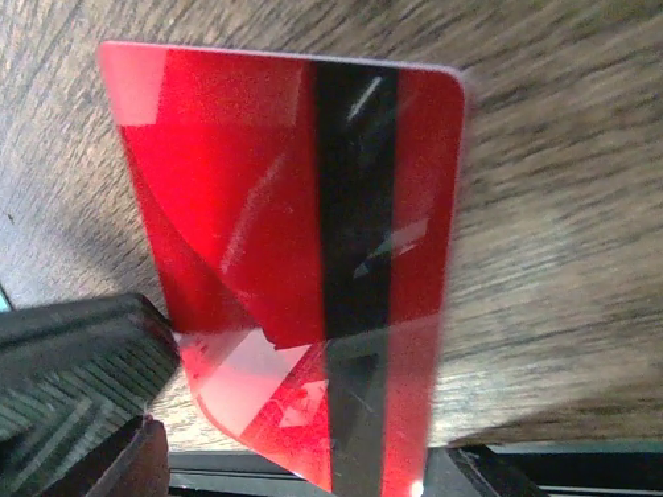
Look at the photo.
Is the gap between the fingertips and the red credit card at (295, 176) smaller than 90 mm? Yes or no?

yes

